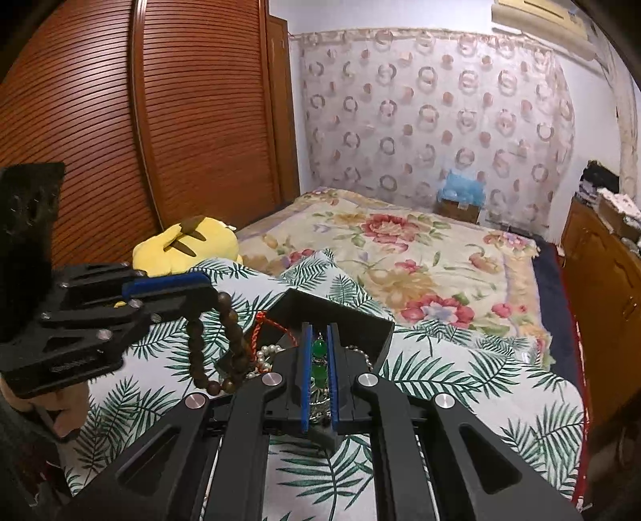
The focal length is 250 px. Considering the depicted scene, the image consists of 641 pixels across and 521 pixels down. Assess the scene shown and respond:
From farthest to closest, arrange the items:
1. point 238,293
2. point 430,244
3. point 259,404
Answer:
point 430,244 → point 238,293 → point 259,404

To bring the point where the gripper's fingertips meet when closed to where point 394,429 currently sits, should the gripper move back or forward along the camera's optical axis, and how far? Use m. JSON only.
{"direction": "back", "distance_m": 0.073}

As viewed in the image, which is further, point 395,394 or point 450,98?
point 450,98

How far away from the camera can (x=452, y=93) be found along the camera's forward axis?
126.4 centimetres

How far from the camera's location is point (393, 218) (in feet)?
3.908

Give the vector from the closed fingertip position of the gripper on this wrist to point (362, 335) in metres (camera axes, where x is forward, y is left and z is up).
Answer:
(0.125, -0.045, -0.032)

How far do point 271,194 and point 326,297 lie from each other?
2.937 feet

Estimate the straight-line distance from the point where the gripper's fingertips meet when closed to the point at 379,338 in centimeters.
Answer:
13.3

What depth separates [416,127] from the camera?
1.561 metres

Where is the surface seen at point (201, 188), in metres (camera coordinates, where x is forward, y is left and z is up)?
(0.917, 0.497, 0.347)

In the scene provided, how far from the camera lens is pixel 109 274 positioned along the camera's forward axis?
12.1 centimetres

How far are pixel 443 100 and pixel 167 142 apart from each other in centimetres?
179.2

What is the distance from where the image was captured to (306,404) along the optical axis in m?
0.073

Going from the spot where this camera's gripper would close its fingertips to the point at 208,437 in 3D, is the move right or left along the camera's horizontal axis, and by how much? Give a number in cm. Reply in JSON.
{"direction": "left", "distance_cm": 3.5}

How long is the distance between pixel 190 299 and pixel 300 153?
2332 millimetres

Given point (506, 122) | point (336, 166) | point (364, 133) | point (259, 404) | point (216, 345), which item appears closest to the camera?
point (259, 404)

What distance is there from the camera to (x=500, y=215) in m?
1.515

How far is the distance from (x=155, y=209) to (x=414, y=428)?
102.6cm

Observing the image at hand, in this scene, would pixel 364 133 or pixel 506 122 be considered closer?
pixel 506 122

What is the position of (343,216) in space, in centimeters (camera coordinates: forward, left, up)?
(121.6, -12.0, 27.2)

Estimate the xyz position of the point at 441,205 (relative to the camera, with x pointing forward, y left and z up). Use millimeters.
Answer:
(1599, -892, 471)

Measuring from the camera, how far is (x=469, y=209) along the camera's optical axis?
1475 millimetres

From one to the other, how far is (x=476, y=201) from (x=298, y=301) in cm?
178.6

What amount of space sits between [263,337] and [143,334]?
170 mm

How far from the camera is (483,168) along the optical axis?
57.08 inches

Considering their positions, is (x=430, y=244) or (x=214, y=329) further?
(x=430, y=244)

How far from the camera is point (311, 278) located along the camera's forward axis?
2.293 ft
